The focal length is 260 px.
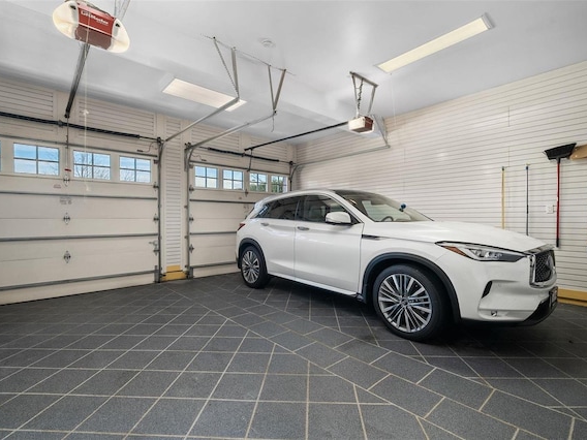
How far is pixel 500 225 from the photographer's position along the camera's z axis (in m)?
4.53

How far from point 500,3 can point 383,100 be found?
94.2 inches

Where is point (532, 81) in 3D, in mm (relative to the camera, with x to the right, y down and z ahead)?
(3965, -2303, 4264)

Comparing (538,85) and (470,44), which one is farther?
(538,85)

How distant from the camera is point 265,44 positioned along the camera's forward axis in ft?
11.4

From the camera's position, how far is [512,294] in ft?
7.17

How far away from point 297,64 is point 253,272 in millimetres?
3497

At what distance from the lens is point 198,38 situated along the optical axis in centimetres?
337

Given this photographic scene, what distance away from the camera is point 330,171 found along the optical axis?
7.33 metres

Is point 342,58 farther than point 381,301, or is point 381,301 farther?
point 342,58

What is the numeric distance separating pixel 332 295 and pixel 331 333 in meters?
1.43

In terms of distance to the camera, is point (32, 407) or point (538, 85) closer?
point (32, 407)

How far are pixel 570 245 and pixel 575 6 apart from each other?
10.4 feet

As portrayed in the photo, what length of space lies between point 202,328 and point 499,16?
16.5ft

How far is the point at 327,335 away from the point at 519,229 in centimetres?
396

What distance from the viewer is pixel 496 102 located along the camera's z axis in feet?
15.1

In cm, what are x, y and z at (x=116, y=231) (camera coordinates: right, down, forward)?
(-347, 23, 500)

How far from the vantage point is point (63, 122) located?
4.49 m

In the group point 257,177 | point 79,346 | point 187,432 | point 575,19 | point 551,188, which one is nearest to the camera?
point 187,432

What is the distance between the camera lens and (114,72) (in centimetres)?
405

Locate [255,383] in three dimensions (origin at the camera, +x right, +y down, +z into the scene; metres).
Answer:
(-0.29, 1.25, 1.95)

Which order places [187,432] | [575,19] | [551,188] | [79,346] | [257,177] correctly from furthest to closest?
[257,177]
[551,188]
[575,19]
[79,346]
[187,432]

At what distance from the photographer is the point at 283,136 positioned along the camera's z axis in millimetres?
7367
